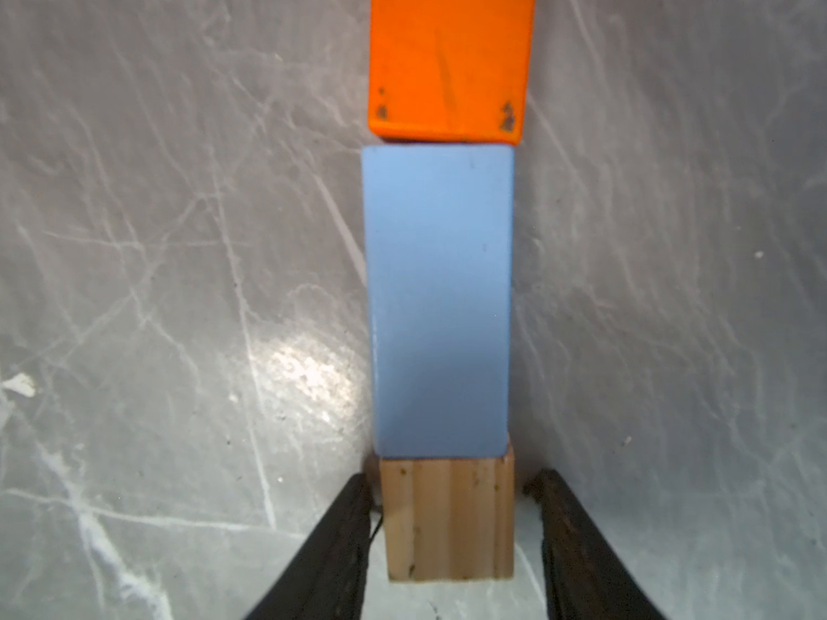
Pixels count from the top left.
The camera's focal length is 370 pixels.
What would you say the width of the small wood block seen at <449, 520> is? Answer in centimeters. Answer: Roughly 2.9cm.
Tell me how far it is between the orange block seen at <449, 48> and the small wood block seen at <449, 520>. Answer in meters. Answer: I get 0.090m.
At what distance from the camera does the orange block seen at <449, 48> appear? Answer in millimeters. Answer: 66mm.
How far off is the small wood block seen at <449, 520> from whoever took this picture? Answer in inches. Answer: I'd say 3.2in.
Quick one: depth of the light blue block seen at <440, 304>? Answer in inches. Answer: Looks like 2.9in.
